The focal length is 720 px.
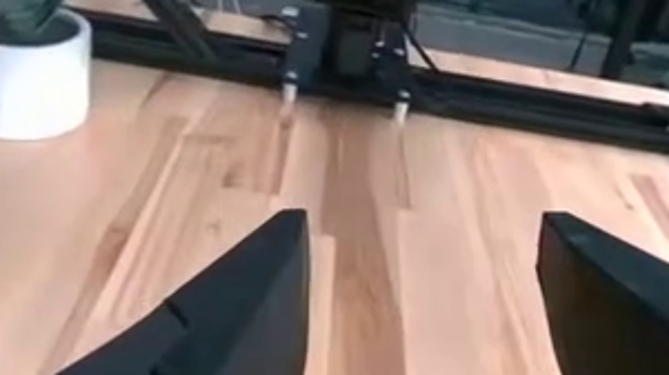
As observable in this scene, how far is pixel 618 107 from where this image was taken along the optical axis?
75.1cm

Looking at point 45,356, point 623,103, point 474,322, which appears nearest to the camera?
point 45,356

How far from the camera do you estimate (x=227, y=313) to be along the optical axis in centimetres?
7.4

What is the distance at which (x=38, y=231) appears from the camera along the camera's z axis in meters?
0.458

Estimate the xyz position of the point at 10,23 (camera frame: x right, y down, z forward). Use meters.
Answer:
(-0.226, -0.116, 0.502)

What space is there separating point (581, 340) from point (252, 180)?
1.526 feet

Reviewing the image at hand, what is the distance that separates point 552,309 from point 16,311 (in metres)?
0.363

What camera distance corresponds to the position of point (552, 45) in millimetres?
3427

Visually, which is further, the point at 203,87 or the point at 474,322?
the point at 203,87

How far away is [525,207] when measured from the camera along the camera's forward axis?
0.578 meters

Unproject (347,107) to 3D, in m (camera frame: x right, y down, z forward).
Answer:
(0.014, -0.077, 0.680)

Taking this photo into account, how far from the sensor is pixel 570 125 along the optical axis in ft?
2.318

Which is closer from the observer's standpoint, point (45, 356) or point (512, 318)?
point (45, 356)

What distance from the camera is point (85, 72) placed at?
54.8 centimetres

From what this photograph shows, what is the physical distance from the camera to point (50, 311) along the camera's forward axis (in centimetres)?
40.3

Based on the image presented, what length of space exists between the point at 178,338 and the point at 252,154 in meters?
0.511

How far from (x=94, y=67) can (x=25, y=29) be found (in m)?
0.155

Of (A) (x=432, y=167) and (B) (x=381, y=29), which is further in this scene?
(B) (x=381, y=29)

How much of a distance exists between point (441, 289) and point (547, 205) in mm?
162

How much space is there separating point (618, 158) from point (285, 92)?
32.7 cm

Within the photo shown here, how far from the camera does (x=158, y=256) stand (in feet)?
1.495

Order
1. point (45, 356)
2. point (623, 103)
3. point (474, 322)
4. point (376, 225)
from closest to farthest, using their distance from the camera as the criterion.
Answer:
point (45, 356)
point (474, 322)
point (376, 225)
point (623, 103)

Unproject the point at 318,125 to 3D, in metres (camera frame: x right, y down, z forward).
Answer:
(-0.013, -0.056, 0.639)
